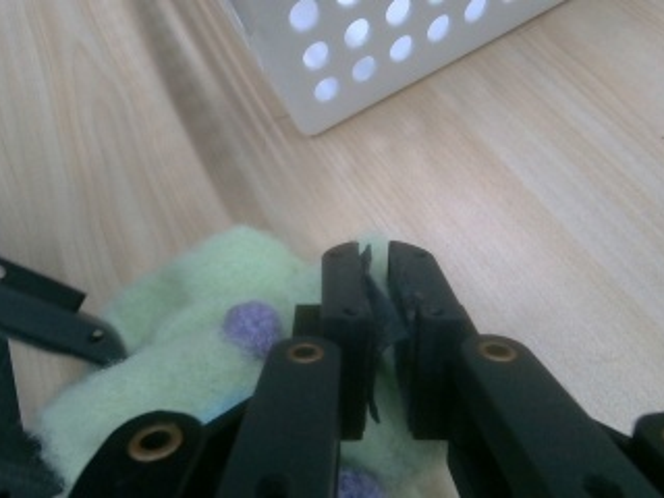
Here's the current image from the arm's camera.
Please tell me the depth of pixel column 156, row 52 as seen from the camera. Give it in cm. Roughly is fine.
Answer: The camera is 22 centimeters from pixel column 156, row 52.
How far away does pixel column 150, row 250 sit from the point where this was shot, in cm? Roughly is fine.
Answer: It's about 17 centimeters away.
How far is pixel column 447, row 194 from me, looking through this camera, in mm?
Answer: Pixel column 447, row 194 sits about 156 millimeters away.
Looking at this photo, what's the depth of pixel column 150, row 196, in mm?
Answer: Estimated at 185 millimeters.
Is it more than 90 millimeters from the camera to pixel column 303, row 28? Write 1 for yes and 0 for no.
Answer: 1
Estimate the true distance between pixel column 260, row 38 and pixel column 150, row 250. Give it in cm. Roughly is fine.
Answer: Approximately 9 centimeters.
